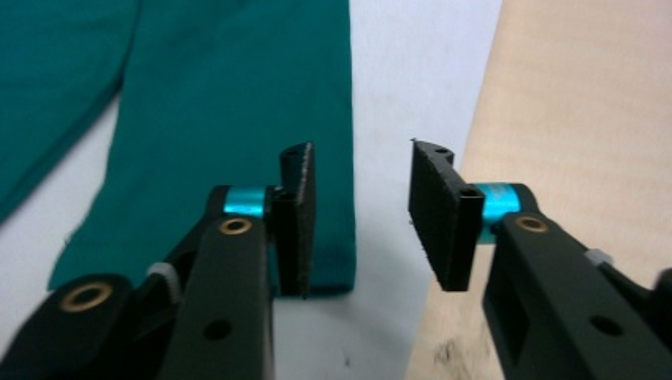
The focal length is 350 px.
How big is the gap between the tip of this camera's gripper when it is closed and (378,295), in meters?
0.044

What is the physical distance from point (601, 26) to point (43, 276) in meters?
0.315

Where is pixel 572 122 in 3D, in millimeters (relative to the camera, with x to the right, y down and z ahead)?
(121, -34, 175)

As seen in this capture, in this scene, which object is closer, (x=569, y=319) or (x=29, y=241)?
(x=569, y=319)

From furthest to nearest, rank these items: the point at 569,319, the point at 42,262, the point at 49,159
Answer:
1. the point at 49,159
2. the point at 42,262
3. the point at 569,319

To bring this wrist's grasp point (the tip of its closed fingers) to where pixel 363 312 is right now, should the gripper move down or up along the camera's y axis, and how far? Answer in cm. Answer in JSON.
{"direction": "down", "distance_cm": 4.2}

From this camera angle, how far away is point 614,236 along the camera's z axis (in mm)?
147

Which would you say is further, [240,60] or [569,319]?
[240,60]

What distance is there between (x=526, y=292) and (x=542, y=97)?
0.157m

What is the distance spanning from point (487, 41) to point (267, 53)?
0.123 metres

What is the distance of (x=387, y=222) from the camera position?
151 millimetres

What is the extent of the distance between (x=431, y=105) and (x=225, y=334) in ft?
0.503

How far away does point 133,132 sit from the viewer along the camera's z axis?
0.173m

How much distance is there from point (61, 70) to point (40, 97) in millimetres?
20

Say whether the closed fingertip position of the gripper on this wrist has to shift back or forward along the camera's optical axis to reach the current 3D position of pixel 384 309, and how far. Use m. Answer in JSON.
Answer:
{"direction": "forward", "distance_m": 0.022}

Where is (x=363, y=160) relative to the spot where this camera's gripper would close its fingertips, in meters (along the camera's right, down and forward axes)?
(0.005, -0.020, 0.053)

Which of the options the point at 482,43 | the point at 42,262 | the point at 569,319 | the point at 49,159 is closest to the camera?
the point at 569,319

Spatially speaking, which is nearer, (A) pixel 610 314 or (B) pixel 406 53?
(A) pixel 610 314

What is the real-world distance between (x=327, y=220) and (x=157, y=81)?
12.5cm

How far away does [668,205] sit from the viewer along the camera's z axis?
153mm

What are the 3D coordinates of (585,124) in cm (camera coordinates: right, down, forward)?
(12.8, -3.3, 17.4)

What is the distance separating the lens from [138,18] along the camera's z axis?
0.212 m

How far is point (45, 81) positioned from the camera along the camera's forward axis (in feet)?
0.617

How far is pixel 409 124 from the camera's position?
17.2 cm

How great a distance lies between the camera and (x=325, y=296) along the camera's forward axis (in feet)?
0.453

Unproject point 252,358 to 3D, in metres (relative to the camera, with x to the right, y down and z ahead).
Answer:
(-0.011, 0.023, 0.046)

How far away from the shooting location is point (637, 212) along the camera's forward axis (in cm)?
15.2
